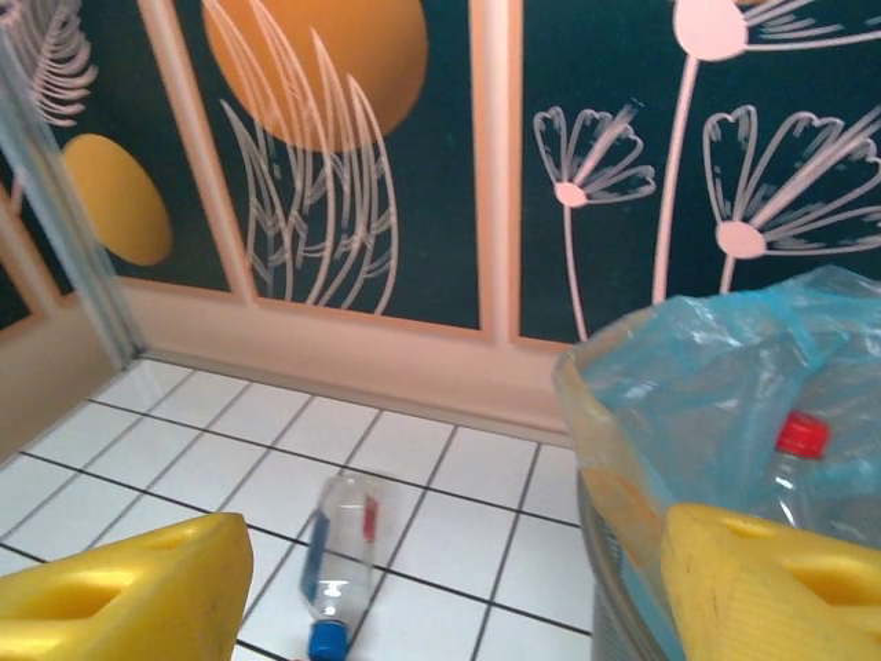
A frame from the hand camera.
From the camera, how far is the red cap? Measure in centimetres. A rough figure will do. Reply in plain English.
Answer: 30 cm, roughly.
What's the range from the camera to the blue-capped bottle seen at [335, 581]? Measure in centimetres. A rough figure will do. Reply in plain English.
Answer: Around 47 cm.
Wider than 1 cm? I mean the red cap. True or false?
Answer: true
